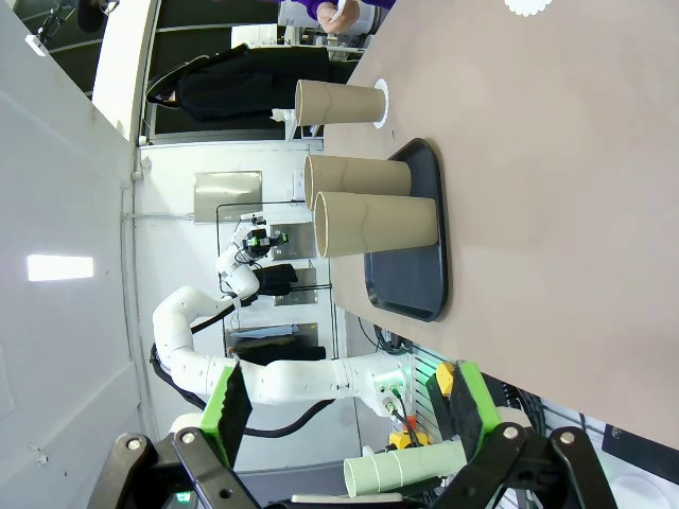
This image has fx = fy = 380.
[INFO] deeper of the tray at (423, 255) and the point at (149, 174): The point at (149, 174).
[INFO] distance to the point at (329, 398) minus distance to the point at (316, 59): -1.16 m.
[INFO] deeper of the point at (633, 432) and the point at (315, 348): The point at (315, 348).
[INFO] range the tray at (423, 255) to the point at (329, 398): 0.59 m.
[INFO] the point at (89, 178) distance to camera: 2.73 m.
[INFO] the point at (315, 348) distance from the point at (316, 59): 3.00 m.
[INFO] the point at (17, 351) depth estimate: 1.58 m.
